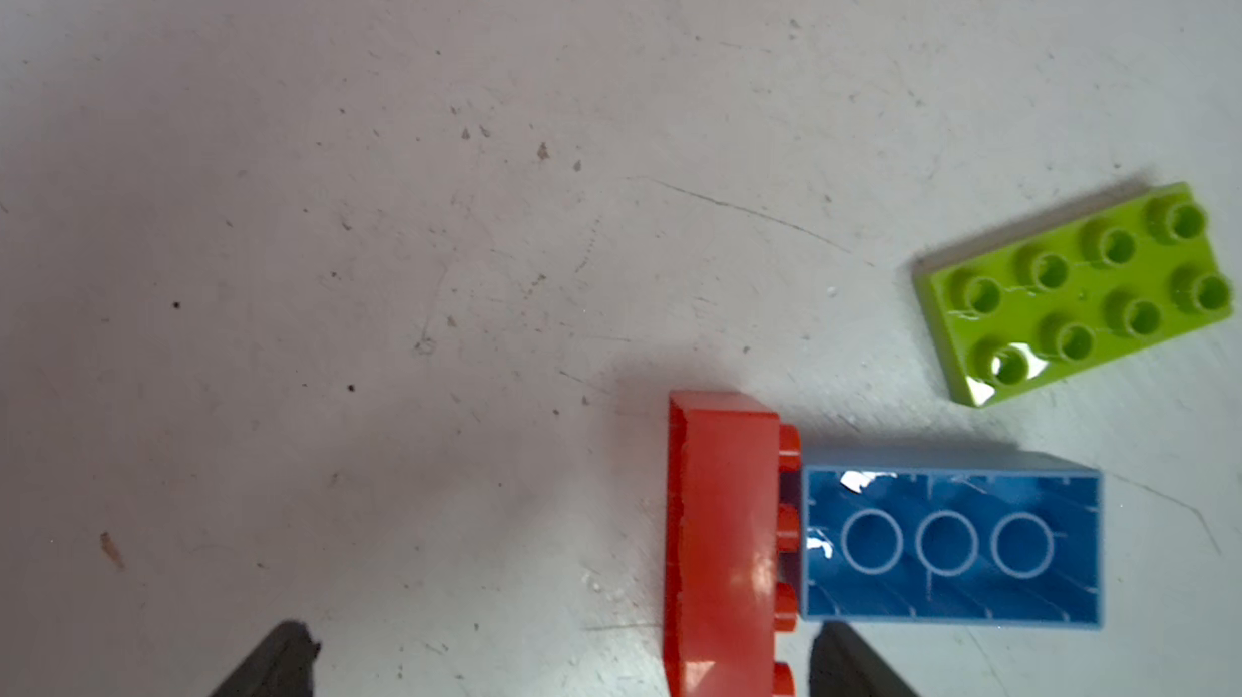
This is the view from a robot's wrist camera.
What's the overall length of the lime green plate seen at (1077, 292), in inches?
2.6
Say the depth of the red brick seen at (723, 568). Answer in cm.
13.8
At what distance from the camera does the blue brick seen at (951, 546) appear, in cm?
14.8
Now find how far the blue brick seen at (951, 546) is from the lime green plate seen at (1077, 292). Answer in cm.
6.3
